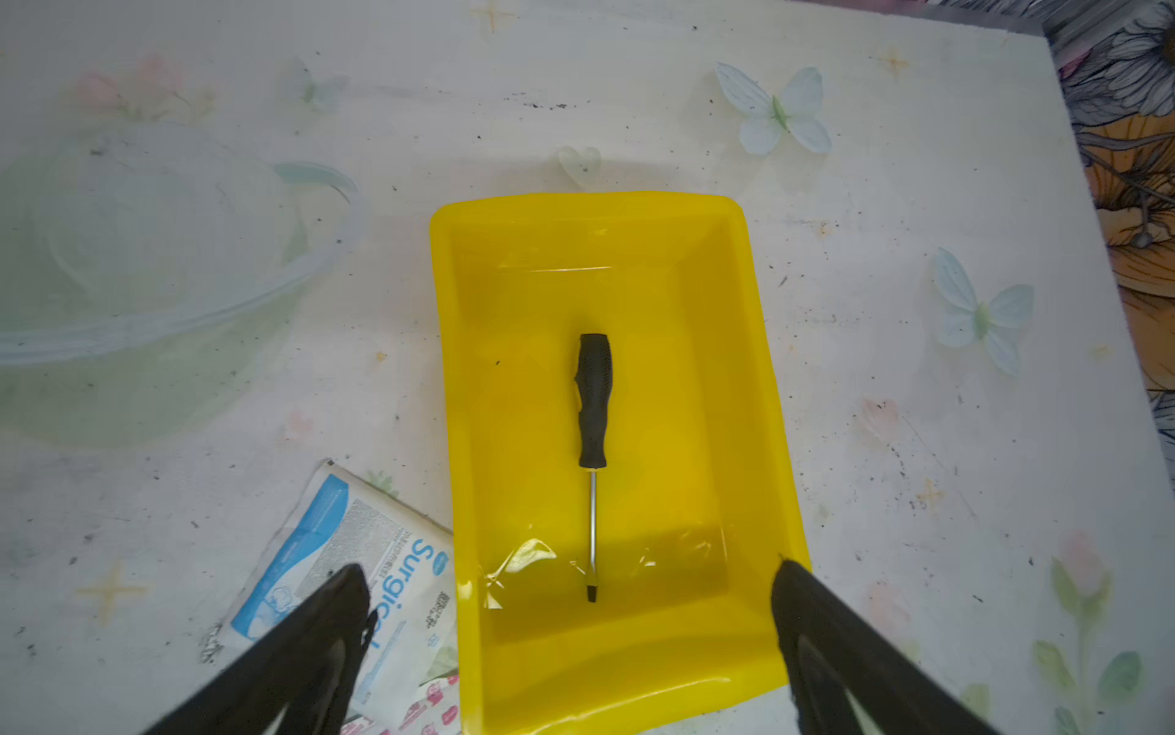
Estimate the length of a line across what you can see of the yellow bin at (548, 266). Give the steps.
Physical size ≈ 17.5 cm
Opposite edges: (451, 472), (786, 450)
Apparent size = sqrt((786 - 451)^2 + (472 - 450)^2) = 336 px
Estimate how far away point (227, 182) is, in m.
0.272
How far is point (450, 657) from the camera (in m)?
0.242
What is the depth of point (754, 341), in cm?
23.3
